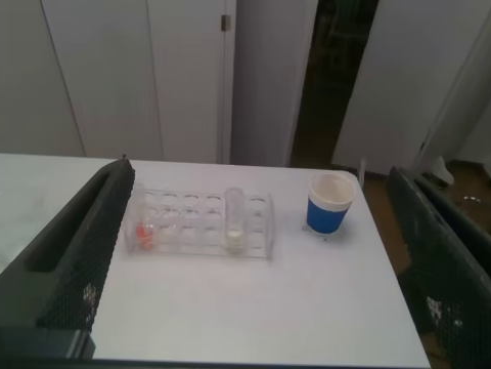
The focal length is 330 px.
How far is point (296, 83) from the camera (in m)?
1.180
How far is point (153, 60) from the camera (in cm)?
128.6
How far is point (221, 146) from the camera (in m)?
1.259
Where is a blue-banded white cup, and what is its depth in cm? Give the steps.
Pixel: (332, 191)
Edge pixels: (328, 232), (333, 173)
Size in pixels = √((333 - 328)² + (232 - 173)²) = 59 px
Real size ≈ 10.2 cm
Distance from the camera = focal length · real size / size in pixels = 330 · 10.2 / 59 = 57.1 cm
